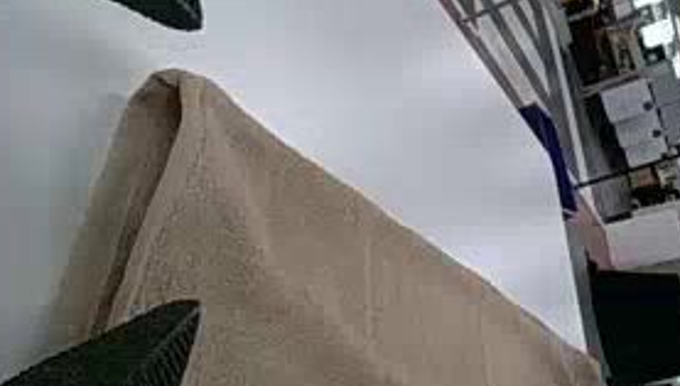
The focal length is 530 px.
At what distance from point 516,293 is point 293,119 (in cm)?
42.9

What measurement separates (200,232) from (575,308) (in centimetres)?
81.7

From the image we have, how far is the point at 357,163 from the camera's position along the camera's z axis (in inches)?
17.12

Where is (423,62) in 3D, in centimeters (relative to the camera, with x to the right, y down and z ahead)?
(9.9, -15.5, 61.7)

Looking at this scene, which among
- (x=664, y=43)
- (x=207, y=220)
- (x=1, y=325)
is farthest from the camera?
(x=664, y=43)

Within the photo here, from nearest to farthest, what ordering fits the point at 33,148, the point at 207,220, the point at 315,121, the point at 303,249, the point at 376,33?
1. the point at 33,148
2. the point at 207,220
3. the point at 303,249
4. the point at 315,121
5. the point at 376,33

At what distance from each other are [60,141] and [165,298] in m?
0.083

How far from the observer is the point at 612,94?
21.657ft

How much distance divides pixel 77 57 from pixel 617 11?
7397mm

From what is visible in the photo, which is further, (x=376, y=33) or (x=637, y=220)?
(x=637, y=220)

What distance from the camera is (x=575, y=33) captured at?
6.584 meters

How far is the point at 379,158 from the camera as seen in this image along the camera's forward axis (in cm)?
46.8

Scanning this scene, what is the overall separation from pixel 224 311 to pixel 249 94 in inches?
5.51

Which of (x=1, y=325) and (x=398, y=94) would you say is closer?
(x=1, y=325)

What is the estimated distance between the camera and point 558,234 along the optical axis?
938 mm

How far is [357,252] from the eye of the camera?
386 mm

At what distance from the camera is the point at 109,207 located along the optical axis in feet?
0.821

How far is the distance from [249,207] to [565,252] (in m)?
0.800

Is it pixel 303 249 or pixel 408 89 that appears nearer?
pixel 303 249

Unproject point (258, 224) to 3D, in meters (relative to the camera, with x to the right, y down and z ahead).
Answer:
(-0.045, 0.018, 0.314)

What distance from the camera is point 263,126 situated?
13.90 inches

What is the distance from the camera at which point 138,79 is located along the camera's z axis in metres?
0.284

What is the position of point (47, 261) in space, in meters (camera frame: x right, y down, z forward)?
(-0.114, 0.027, 0.227)
